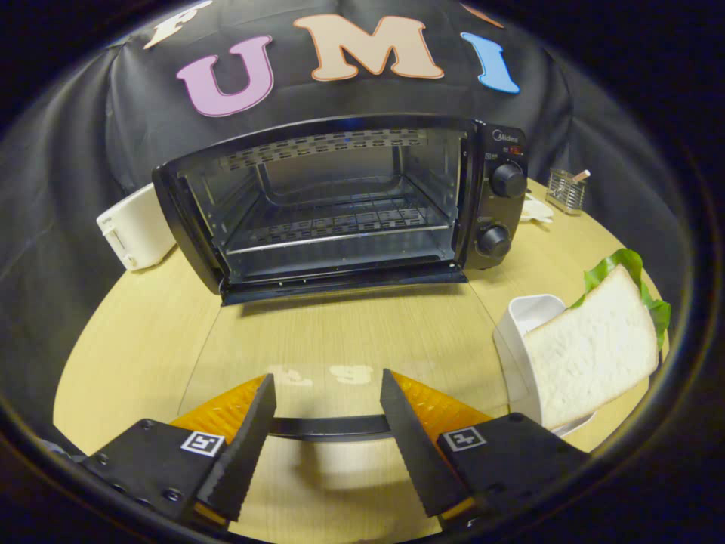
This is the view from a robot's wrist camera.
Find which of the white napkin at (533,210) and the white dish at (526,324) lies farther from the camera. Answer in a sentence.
Ranking the white napkin at (533,210) and the white dish at (526,324) by depth, the farther comes out as the white napkin.
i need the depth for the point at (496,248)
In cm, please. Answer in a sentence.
From where the picture was taken, the point at (496,248) is about 22.0 cm away.
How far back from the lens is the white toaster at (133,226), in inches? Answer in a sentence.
Relative to the camera, the white toaster at (133,226) sits at a depth of 11.4 in.
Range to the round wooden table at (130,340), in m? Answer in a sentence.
The z-distance from the camera to the round wooden table at (130,340) is 0.207 m.
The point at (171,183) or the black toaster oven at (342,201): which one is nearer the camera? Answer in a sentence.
Weighing the point at (171,183) against the black toaster oven at (342,201) for camera distance, the nearer is the point at (171,183).
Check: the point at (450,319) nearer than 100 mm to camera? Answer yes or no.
No
